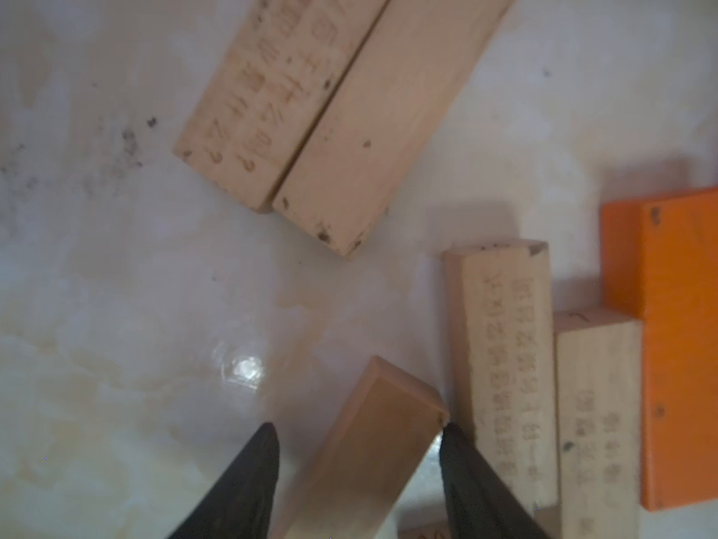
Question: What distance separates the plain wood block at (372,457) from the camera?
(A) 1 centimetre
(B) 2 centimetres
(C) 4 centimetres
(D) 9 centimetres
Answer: D

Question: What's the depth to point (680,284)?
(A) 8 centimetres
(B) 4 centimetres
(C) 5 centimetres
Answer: A

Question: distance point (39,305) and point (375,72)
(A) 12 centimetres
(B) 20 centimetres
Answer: A

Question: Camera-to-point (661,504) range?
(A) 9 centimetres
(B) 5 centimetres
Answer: A

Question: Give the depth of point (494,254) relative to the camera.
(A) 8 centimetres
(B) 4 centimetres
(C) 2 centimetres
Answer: A

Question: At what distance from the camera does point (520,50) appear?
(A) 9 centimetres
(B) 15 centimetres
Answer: A

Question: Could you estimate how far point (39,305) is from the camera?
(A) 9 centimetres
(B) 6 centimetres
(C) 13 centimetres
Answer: A

